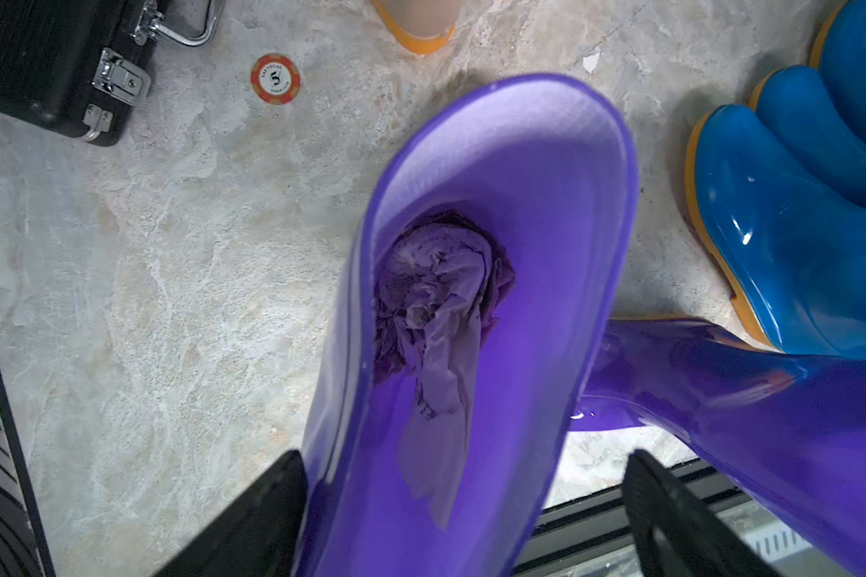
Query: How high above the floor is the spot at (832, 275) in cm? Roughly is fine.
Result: around 10 cm
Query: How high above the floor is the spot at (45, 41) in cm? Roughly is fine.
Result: around 6 cm
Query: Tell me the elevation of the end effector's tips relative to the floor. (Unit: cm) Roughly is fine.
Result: around 26 cm
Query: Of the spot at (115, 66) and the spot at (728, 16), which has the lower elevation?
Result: the spot at (728, 16)
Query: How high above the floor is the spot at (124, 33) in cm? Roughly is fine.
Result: around 4 cm
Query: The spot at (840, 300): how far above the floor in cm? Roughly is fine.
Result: around 10 cm
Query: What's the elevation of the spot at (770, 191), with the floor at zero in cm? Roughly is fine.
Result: around 6 cm
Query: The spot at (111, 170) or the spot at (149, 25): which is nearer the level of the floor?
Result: the spot at (111, 170)
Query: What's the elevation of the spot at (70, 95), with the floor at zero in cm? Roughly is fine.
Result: around 6 cm
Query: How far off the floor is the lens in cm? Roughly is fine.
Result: around 36 cm
